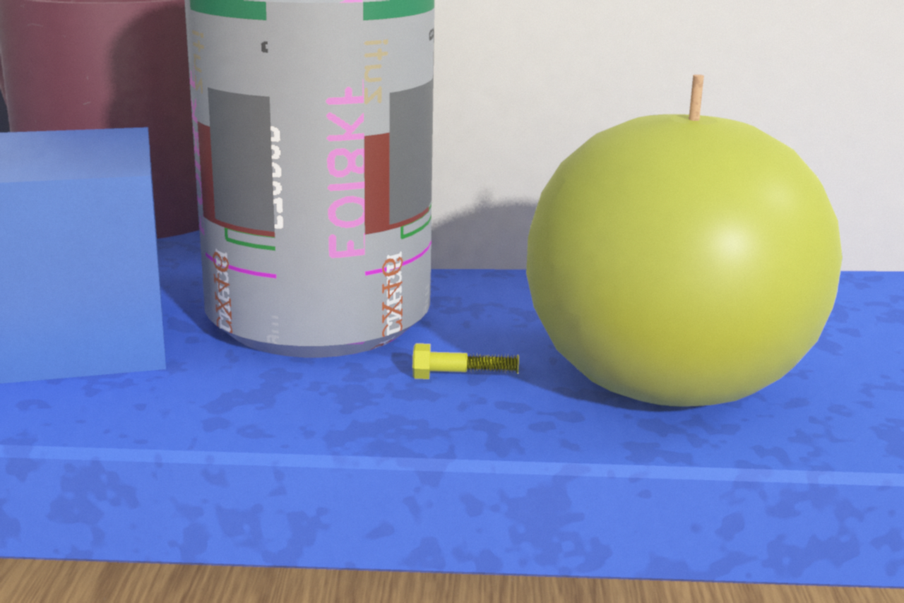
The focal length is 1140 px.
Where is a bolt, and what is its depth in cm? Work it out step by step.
Position in the image: (457, 362)
Endpoints: (412, 361), (518, 361)
Span in pixels = 518 - 412 = 106 px
Actual span ≈ 2.7 cm
Distance = focal length × actual span / span in pixels = 1140 × 2.7 / 106 = 29.0 cm
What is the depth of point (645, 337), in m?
0.246
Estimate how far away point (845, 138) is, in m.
0.354
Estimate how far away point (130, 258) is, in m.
0.277
